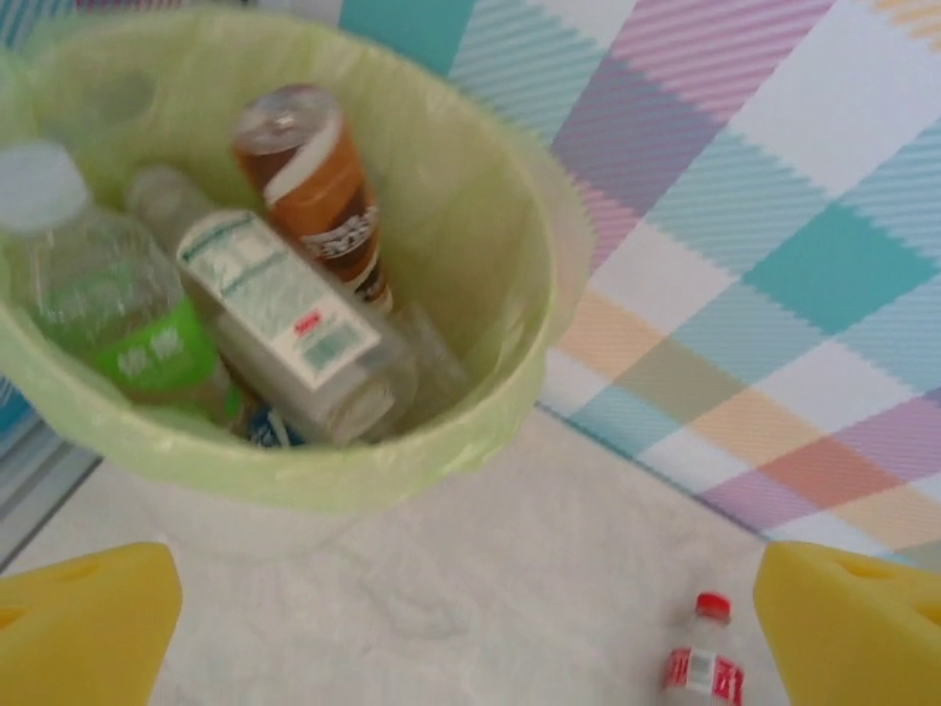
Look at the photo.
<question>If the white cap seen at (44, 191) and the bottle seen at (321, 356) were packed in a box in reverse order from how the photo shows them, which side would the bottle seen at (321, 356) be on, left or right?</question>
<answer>left</answer>
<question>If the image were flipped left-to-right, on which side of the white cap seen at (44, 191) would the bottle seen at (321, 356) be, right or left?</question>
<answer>left</answer>
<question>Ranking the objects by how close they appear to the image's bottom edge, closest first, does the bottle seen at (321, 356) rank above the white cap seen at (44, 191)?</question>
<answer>yes</answer>
